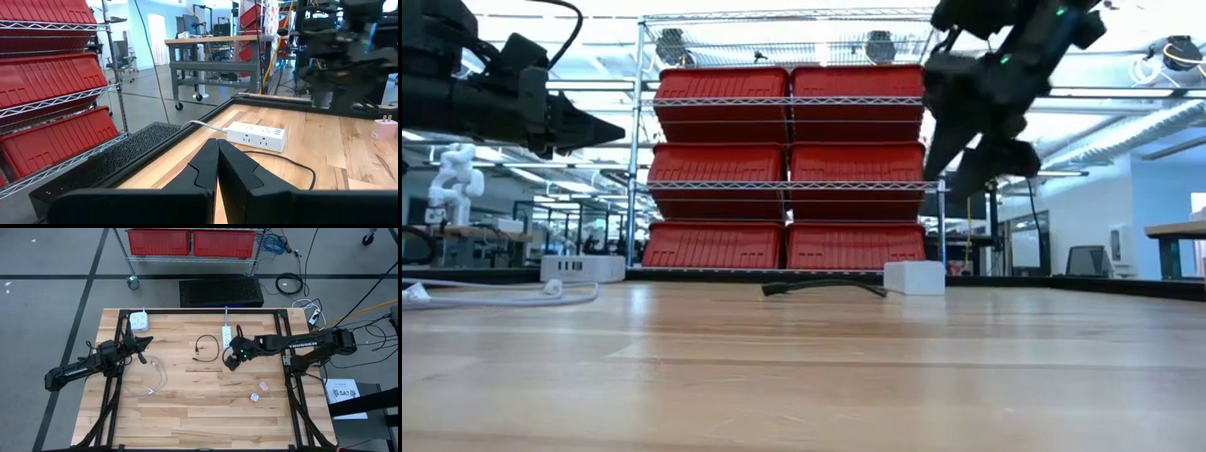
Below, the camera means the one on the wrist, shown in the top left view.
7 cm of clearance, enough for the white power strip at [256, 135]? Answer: yes
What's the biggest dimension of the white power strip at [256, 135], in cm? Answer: 13.2
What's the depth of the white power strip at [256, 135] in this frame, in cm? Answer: 46.1
